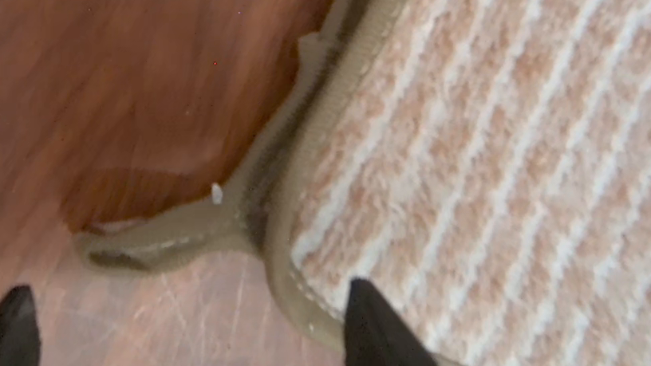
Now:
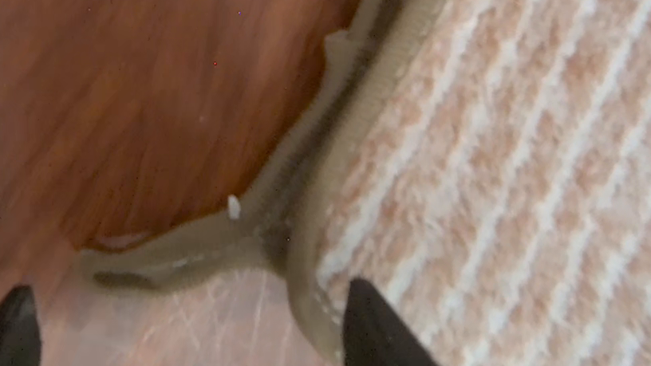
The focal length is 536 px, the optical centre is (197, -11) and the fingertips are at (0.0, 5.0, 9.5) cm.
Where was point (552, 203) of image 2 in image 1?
[505, 190]
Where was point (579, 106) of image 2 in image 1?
[528, 102]
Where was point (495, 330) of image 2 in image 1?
[455, 307]
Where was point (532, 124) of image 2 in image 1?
[485, 118]
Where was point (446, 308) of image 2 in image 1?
[410, 286]
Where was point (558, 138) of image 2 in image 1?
[510, 130]
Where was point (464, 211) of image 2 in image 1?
[425, 196]
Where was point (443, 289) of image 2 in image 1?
[407, 268]
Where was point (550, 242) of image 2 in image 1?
[504, 226]
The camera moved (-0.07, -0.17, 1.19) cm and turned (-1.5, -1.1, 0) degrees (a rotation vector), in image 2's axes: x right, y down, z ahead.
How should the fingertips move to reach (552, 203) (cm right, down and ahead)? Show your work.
Same point in image 1: (505, 190)
Lens distortion: small
Corrected for the turn = (505, 190) rotated by (1.5, 1.1, 0) degrees = (516, 176)
Parallax in x = 516 - 552 = -36 px
Pixels from centre = 516 - 197 = 319 px
Depth = (focal length * move right - pixels from centre * move ahead) / parallax = (536 * (-0.07) - 319 * 1.19) / (-36) = (-37.52 - 379.61) / (-36) = -417.13 / (-36) = 11.6 cm
Right of the camera ~ 7.7 cm
Down from the camera ~ 4.3 cm
Offset = (right, down, depth) - fingertips = (7.7, 4.3, 11.6) - (0.0, 5.0, 9.5) = (7.7, -0.7, 2.1) cm
Between the fingers? no
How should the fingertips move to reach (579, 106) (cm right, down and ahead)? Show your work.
Same point in image 1: (528, 102)
Lens distortion: small
Corrected for the turn = (528, 102) rotated by (1.5, 1.1, 0) degrees = (541, 89)
Parallax in x = 541 - 579 = -38 px
Pixels from centre = 541 - 197 = 344 px
Depth = (focal length * move right - pixels from centre * move ahead) / parallax = (536 * (-0.07) - 344 * 1.19) / (-38) = (-37.52 - 409.36) / (-38) = -446.88 / (-38) = 11.8 cm
Right of the camera ~ 8.5 cm
Down from the camera ~ 2.4 cm
Offset = (right, down, depth) - fingertips = (8.5, 2.4, 11.8) - (0.0, 5.0, 9.5) = (8.5, -2.6, 2.3) cm
Between the fingers? no
